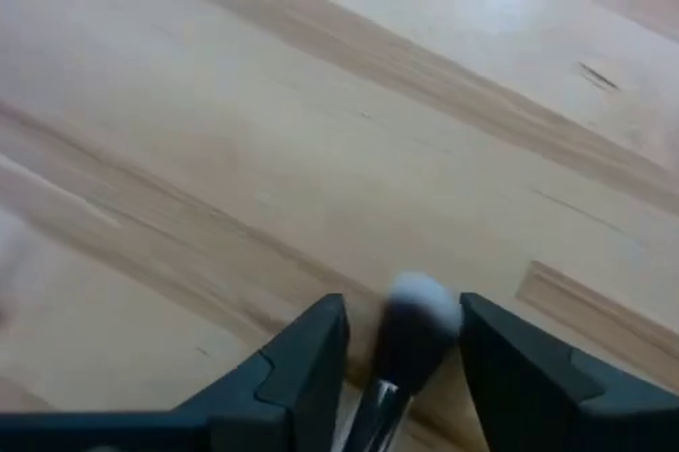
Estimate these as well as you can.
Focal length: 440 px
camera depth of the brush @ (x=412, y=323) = 10 centimeters
